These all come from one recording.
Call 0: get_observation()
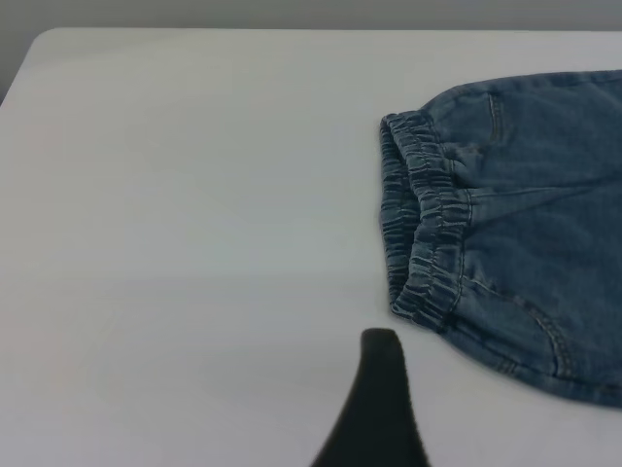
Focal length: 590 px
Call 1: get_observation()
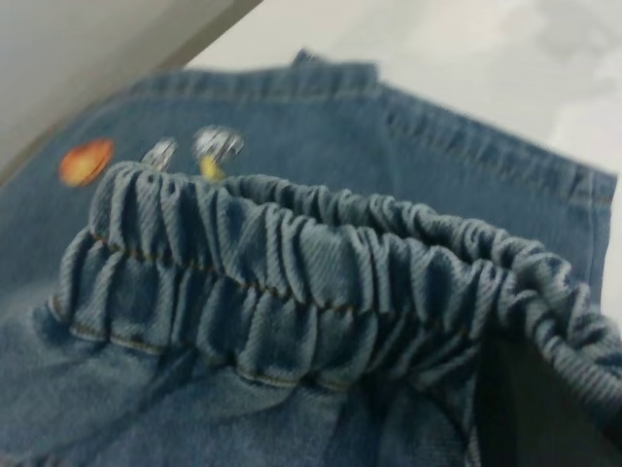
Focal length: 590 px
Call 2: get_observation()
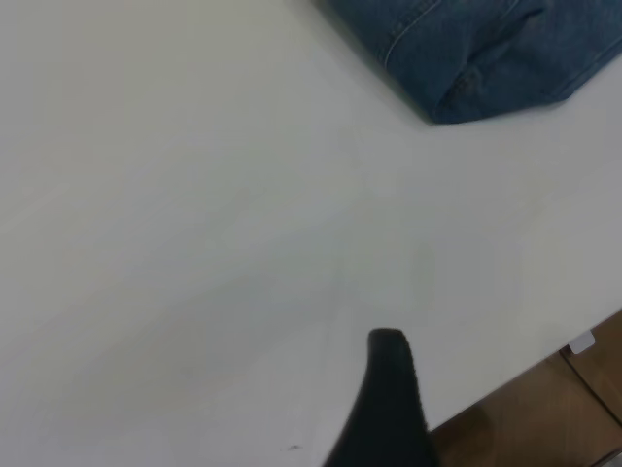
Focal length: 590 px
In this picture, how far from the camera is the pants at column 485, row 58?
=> Depth: 49.0 centimeters.
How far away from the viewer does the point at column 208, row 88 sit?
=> Somewhere near 50.5 centimeters.
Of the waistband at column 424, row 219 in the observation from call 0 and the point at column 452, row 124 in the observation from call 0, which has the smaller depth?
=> The waistband at column 424, row 219 in the observation from call 0 is nearer.
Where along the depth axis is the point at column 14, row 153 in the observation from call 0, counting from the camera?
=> That's 59.8 centimeters.
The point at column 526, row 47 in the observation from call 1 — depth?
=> Roughly 35.8 centimeters.
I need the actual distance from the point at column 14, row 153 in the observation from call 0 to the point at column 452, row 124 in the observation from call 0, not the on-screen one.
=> Straight line: 44.1 centimeters.
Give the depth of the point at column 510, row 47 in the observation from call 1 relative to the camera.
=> About 35.7 centimeters.
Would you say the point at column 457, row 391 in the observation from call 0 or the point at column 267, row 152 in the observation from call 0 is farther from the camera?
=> Looks like the point at column 267, row 152 in the observation from call 0.
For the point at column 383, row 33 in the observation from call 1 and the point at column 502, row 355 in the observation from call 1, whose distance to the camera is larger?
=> The point at column 383, row 33 in the observation from call 1 is the farther one.
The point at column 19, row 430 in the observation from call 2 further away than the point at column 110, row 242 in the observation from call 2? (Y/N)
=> N
